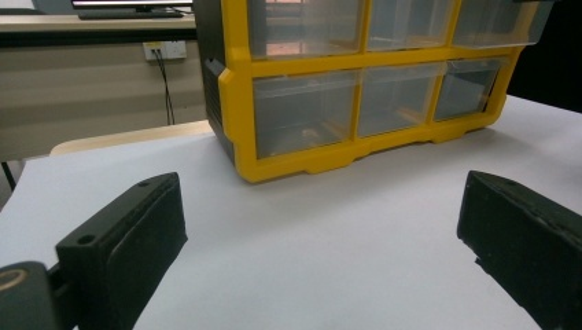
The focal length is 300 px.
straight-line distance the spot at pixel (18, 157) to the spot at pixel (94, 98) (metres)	0.446
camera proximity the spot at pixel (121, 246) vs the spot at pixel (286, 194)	spot at pixel (121, 246)
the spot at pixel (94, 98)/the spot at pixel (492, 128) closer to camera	spot at pixel (492, 128)
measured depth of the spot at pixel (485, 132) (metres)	0.439
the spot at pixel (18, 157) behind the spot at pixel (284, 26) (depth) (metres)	1.128
